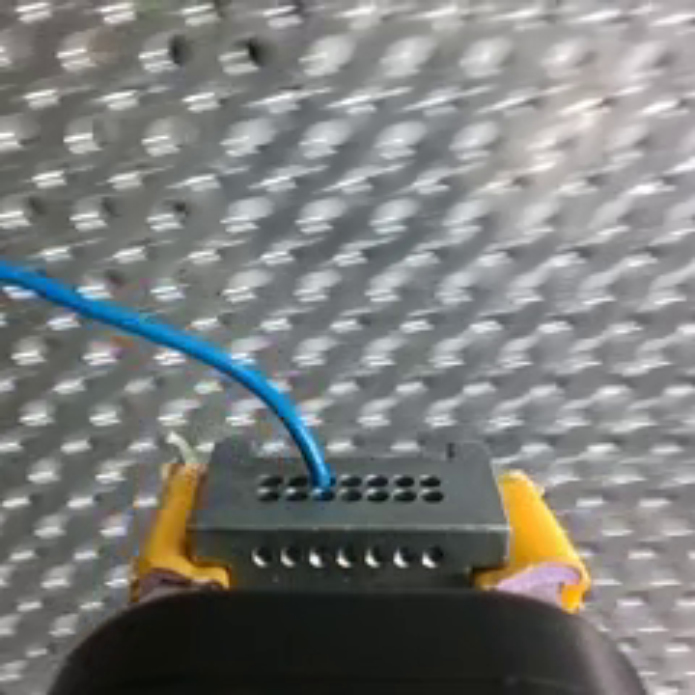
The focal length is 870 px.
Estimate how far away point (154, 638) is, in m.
0.08
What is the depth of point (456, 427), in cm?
26.4
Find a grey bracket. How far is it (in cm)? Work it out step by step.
Location: (406, 528)
Edge pixels: (195, 514), (502, 514)
Size in pixels = 502 - 195 = 307 px
True size ≈ 4.3 cm
Depth = focal length * true size / size in pixels = 870 * 4.3 / 307 = 12.2 cm
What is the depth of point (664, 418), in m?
0.26
